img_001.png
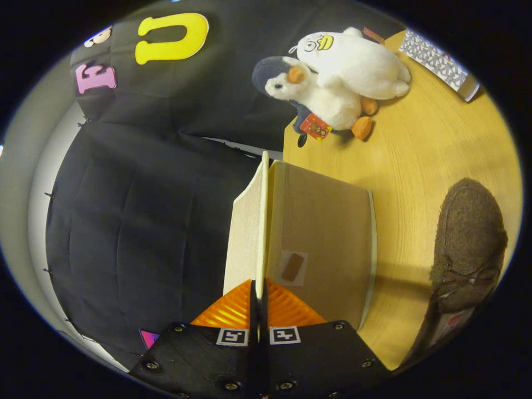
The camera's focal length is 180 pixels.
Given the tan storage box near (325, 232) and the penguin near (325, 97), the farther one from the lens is the penguin.
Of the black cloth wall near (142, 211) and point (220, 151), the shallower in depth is the black cloth wall near (142, 211).
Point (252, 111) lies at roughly 68.3 centimetres from the camera.
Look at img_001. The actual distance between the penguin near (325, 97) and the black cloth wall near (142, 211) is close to 94.1 centimetres.
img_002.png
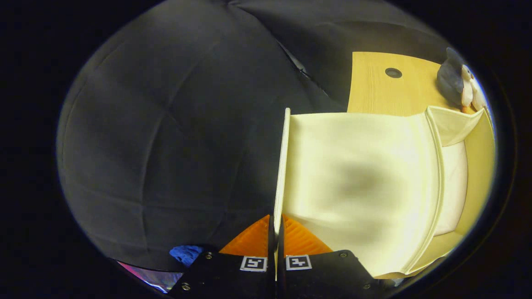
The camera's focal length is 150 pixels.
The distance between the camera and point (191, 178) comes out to 48.7 centimetres.
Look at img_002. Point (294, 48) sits 58.9 centimetres from the camera.
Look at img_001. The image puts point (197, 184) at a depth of 87.6 centimetres.
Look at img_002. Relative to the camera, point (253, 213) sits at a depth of 73.2 centimetres.
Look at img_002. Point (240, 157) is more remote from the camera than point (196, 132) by 14.0 centimetres.
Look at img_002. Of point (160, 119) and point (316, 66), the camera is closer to point (160, 119).
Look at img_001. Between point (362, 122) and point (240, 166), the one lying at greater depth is point (240, 166).
